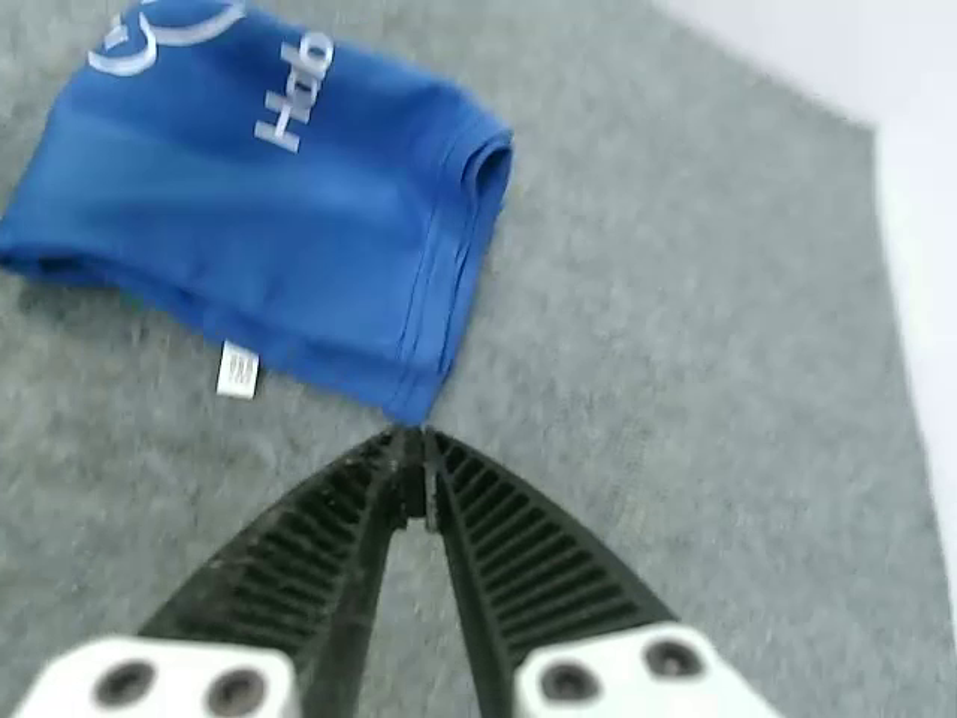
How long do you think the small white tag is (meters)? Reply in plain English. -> Best guess, 0.020 m.
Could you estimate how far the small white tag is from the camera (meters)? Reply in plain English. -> 0.273 m, roughly.
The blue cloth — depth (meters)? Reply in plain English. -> Depth: 0.294 m.
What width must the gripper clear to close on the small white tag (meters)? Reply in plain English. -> 0.014 m, roughly.
